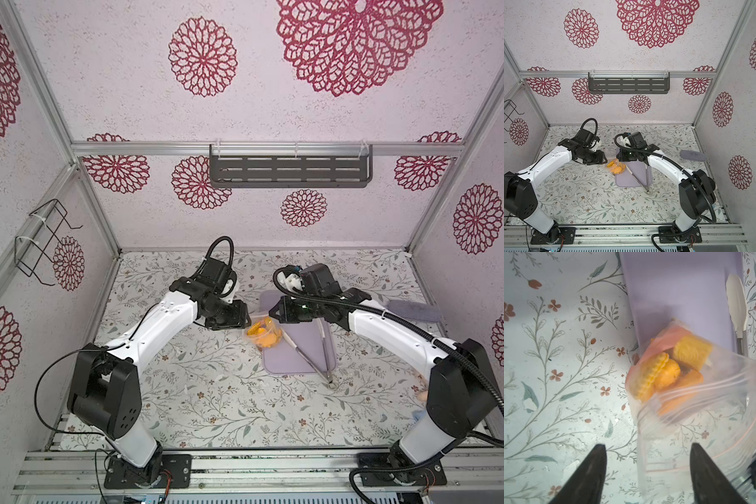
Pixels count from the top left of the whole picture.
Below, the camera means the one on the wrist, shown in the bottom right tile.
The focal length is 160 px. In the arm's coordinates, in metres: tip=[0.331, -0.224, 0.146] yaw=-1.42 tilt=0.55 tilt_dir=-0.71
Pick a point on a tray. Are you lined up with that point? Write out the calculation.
Tray: at (676, 264)
Spot straight below the gripper: (608, 388)
Offset right in the picture ≈ 0.103 m
Offset up in the picture ≈ 0.160 m
Picture right, in the arm's axes = (cos(yaw), sin(yaw)) = (cos(-1.42), sin(-1.42)) = (0.150, -0.989)
Picture up, in the arm's axes = (-sin(yaw), cos(yaw)) = (0.989, 0.150)
Move = offset right · picture right + offset up · picture up = 0.103 · (0.150, -0.989) + 0.160 · (0.989, 0.150) = (0.174, -0.078) m
Goal = tip + move = (0.331, -0.224) + (0.174, -0.078) = (0.505, -0.302) m
Distance to move = √(0.174² + (-0.078)²) = 0.191 m
Lined up (within 0.02 m)? 0.191 ≥ 0.02, so no
